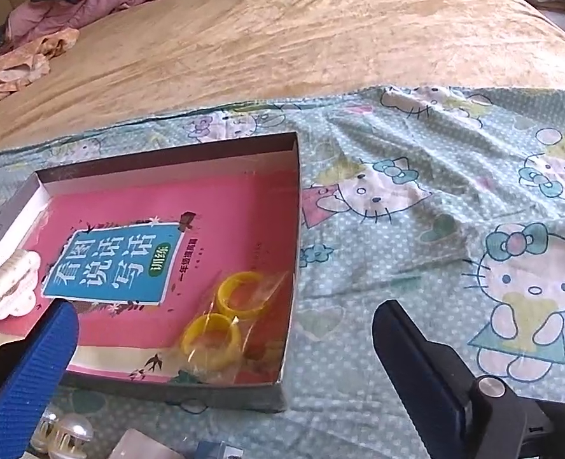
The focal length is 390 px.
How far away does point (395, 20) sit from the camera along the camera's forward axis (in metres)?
0.625

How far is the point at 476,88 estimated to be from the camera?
39.8 centimetres

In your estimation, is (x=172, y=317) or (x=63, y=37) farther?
(x=63, y=37)

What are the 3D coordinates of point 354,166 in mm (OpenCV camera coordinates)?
(65, -56, 345)

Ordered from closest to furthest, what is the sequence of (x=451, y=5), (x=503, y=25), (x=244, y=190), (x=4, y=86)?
(x=244, y=190), (x=503, y=25), (x=451, y=5), (x=4, y=86)

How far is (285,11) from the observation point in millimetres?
752

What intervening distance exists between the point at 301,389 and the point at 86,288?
190 mm

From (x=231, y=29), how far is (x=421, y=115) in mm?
509

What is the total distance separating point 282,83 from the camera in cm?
49.3

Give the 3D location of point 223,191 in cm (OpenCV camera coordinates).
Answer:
(-5.4, -3.5, 35.0)

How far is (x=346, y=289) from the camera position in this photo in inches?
10.16

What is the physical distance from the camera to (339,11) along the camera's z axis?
686 millimetres

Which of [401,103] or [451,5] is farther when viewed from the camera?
[451,5]

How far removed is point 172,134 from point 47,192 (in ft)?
0.546

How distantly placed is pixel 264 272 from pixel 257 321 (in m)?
0.051

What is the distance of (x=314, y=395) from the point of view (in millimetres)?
211

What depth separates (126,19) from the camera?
1095 millimetres

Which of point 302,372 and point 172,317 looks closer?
point 302,372

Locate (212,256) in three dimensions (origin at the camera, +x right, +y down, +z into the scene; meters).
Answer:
(-0.053, 0.021, 0.294)

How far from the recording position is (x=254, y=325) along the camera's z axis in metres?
0.231

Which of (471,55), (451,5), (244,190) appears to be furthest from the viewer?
(451,5)

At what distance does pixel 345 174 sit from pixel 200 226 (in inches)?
5.26

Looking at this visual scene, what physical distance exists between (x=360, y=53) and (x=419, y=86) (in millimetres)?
143
